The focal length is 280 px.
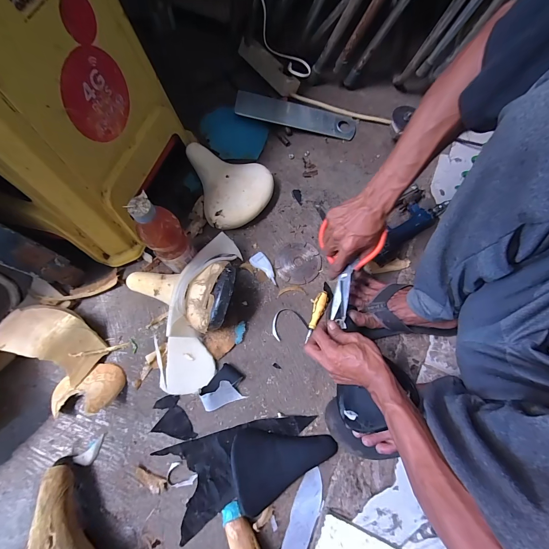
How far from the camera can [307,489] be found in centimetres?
49.7

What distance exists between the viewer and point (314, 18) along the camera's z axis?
68.6 cm

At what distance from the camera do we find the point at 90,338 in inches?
20.87

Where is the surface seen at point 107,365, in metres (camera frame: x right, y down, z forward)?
(-0.317, 0.172, 0.539)

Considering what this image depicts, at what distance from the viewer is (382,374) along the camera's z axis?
416mm

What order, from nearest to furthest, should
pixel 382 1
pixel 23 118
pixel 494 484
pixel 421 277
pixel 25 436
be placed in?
pixel 494 484
pixel 23 118
pixel 421 277
pixel 25 436
pixel 382 1

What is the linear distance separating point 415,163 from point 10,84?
0.51 metres

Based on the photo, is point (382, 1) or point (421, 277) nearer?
point (421, 277)

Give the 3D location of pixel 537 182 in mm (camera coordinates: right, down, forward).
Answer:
(205, -71, 221)

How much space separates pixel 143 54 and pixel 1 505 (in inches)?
30.83

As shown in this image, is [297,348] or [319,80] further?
[319,80]

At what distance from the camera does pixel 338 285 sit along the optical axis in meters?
0.52

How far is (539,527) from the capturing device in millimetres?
159

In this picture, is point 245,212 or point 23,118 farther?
point 245,212

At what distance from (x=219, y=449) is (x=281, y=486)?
123mm

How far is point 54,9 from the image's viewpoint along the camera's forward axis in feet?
1.07

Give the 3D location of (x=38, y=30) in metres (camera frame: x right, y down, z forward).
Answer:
(-0.265, -0.274, 0.320)

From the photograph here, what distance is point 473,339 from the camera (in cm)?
42.4

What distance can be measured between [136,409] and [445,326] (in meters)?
0.60

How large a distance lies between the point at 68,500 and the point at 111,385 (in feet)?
0.55

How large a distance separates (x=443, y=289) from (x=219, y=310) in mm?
362

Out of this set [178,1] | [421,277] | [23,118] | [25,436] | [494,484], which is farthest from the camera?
[178,1]

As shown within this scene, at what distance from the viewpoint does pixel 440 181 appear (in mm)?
716
